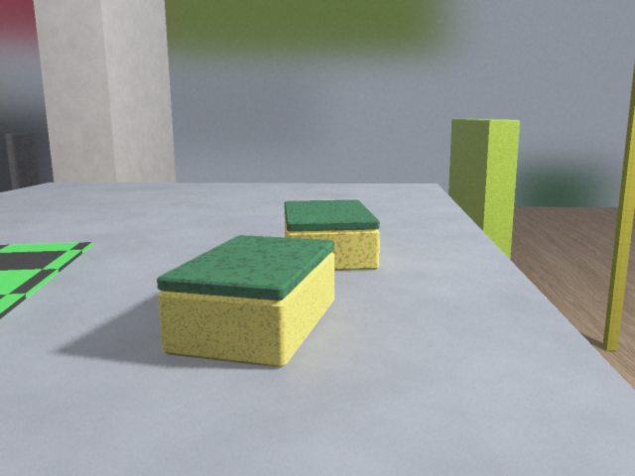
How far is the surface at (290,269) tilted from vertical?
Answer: 90°
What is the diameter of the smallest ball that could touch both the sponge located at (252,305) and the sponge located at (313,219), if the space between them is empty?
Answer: 4.8 cm
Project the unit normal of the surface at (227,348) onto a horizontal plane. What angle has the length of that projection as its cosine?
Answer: 0°
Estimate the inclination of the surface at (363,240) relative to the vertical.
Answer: 0°
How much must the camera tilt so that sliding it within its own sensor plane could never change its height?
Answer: 77°
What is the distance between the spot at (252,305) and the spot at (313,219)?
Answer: 15.0 cm
